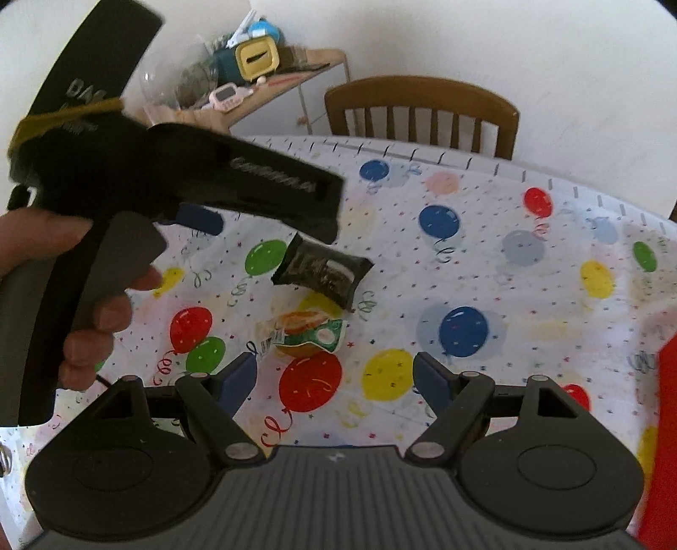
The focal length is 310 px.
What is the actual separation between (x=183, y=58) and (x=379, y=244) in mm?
816

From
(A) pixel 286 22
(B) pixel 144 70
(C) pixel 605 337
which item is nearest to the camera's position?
(C) pixel 605 337

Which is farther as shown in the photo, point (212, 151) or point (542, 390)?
point (212, 151)

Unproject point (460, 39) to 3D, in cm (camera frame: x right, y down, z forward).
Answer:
(37.1, -72.1, 67.4)

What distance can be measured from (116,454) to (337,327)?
0.180 m

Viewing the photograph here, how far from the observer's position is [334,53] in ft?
2.842

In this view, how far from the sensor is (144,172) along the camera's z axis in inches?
3.53

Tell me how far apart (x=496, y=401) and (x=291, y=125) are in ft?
2.739

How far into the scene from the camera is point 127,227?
9.8 centimetres

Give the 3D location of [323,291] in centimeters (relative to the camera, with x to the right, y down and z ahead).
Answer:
(-1.0, 0.7, 25.9)

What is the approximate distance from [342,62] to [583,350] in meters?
1.053

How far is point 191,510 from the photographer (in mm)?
37

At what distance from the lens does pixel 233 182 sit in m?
0.106

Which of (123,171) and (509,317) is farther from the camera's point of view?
(509,317)

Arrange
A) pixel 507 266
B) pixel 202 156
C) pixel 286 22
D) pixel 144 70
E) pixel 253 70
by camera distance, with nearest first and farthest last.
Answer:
pixel 202 156
pixel 507 266
pixel 144 70
pixel 253 70
pixel 286 22

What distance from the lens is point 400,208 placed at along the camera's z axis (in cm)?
33.1

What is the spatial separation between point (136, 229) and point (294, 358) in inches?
6.39

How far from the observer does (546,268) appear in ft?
0.812

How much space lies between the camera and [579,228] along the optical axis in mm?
269

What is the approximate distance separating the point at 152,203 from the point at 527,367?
24.7 centimetres

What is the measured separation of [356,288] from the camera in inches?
10.66

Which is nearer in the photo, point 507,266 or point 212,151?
point 212,151

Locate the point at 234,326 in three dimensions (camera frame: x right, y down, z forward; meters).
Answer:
(-0.088, 0.038, 0.265)
